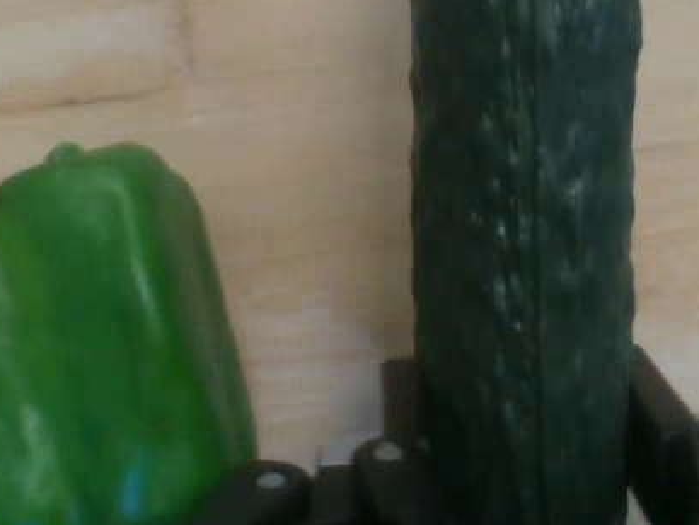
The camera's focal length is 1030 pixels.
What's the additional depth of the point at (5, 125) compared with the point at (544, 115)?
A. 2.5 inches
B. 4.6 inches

B

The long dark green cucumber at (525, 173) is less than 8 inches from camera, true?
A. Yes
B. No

A

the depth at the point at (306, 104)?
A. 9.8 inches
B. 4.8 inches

A

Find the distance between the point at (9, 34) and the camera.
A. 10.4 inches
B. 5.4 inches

A

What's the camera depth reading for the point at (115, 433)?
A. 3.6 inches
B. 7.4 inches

B

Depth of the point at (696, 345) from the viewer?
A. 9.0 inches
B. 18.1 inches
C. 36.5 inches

A

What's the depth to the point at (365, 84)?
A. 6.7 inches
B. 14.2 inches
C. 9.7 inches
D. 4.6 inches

C

